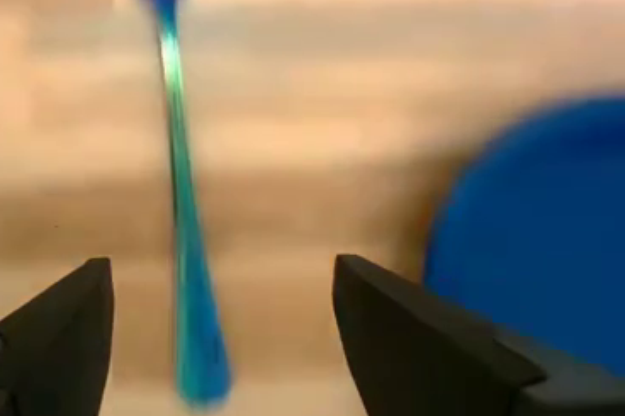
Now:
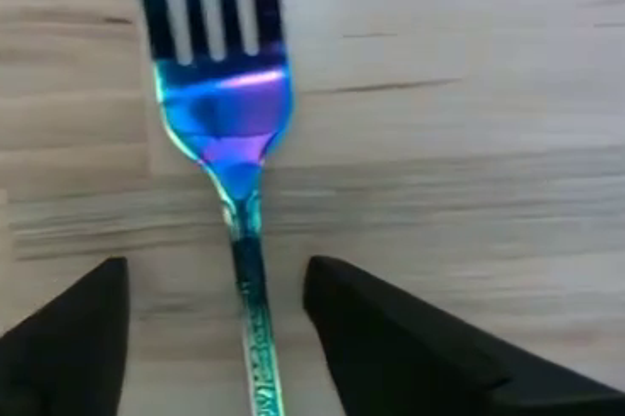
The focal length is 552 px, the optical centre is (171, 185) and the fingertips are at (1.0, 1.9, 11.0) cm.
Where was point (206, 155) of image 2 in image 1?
out of view
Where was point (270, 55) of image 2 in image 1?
out of view
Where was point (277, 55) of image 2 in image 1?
out of view
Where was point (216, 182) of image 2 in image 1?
[155, 16]
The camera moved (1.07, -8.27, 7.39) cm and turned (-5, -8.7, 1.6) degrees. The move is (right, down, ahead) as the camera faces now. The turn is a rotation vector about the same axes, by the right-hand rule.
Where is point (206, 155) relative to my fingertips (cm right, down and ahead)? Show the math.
In image 1: out of view, so can't triangulate
Depth by eye ≈ 10.4 cm
Right of the camera = (x - centre x) * depth / focal length = (206 - 171) * 10.4 / 552 = 0.7 cm
Down from the camera = (y - centre y) * depth / focal length = (155 - 185) * 10.4 / 552 = -0.6 cm
From the fingertips = (right, down, depth) - fingertips = (0.7, -0.6, 10.4) - (1.0, 1.9, 11.0) = (-0.3, -2.5, -0.6) cm
Between the fingers? no
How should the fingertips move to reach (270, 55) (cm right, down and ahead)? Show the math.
In image 1: out of view, so can't triangulate
Depth by eye ≈ 10.1 cm
Right of the camera = (x - centre x) * depth / focal length = (270 - 171) * 10.1 / 552 = 1.8 cm
Down from the camera = (y - centre y) * depth / focal length = (55 - 185) * 10.1 / 552 = -2.4 cm
From the fingertips = (right, down, depth) - fingertips = (1.8, -2.4, 10.1) - (1.0, 1.9, 11.0) = (0.8, -4.3, -0.9) cm
Between the fingers? no
